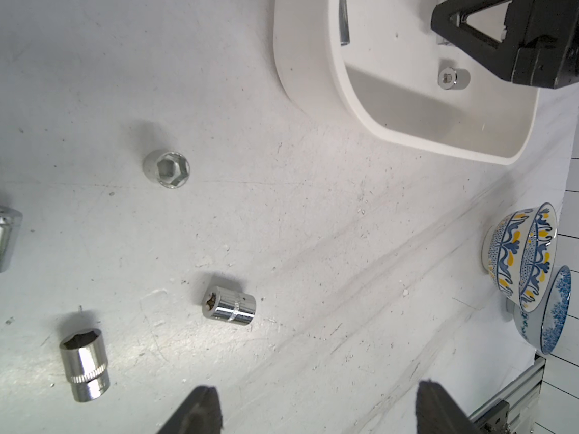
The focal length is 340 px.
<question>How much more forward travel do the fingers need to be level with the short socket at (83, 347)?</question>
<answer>Something like 4.2 centimetres.</answer>
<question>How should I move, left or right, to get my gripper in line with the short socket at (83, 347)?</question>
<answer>Hmm, left.</answer>
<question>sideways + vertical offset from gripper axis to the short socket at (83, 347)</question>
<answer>Move 9.4 centimetres to the left and 3.0 centimetres down.</answer>
